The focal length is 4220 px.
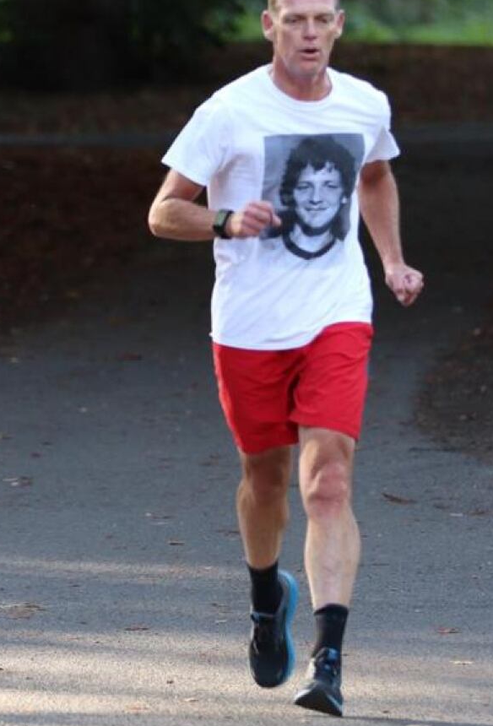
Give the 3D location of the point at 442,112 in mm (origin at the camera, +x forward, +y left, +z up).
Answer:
(44646, -2080, 2653)

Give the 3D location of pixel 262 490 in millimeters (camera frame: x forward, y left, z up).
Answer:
(11770, -44, -355)

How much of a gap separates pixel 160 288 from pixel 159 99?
17.2 metres

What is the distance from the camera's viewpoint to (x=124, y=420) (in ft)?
67.9

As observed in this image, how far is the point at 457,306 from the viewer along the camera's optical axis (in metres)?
26.8

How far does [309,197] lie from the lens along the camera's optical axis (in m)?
11.2

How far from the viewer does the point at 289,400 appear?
1152 centimetres

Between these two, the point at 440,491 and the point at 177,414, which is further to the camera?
the point at 177,414

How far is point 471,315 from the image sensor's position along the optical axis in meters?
26.1

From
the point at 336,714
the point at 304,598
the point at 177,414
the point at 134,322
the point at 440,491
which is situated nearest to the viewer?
the point at 336,714

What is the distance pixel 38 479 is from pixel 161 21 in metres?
28.9

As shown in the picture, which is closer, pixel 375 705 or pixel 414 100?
pixel 375 705

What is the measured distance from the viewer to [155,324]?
26.0 metres

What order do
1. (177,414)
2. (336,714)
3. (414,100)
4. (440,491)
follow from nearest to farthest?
1. (336,714)
2. (440,491)
3. (177,414)
4. (414,100)

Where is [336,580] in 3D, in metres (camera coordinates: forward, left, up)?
(11.19, -0.24, -0.58)

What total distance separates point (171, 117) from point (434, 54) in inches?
533

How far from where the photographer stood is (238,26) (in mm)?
52240

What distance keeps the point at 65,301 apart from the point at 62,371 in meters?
4.23

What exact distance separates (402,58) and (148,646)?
41360mm

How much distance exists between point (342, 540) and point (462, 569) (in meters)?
3.44

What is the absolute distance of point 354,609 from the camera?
13625 millimetres

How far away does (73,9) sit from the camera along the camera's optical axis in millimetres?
45444
